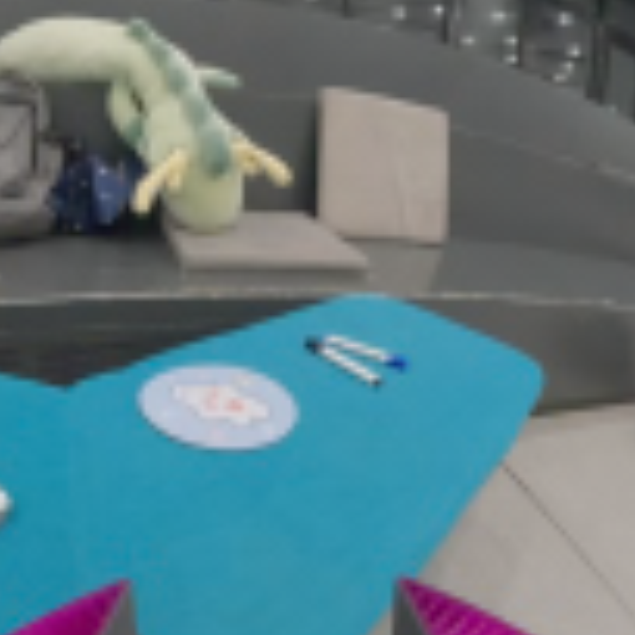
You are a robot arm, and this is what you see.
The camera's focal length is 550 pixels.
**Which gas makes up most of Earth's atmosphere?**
Nitrogen

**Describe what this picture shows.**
A blue table holds two markers and a pale round disc, with a green stuffed toy, cushions and a bag on a dark bench behind it and magenta gripper fingers at the bottom edge.

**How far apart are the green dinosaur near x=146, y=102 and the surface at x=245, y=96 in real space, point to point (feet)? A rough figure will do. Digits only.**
1

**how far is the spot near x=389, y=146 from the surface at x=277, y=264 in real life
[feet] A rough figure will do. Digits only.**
2

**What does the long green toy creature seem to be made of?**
It seems to be made of soft plush fabric with stuffing.

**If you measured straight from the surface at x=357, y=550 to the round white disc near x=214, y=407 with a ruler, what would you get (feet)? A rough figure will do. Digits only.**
1

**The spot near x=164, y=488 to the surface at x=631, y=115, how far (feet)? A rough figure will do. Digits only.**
17

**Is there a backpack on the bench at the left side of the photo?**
Yes, a grey backpack is partly visible at the left edge.

